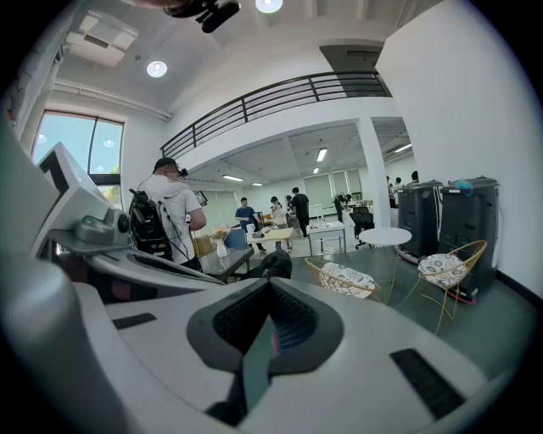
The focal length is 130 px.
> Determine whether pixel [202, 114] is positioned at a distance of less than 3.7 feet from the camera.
Nope
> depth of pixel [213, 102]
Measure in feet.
7.8 feet
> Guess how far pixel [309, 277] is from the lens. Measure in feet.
5.4 feet
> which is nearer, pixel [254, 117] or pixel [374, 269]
Pixel [374, 269]
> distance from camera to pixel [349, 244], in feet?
9.0 feet
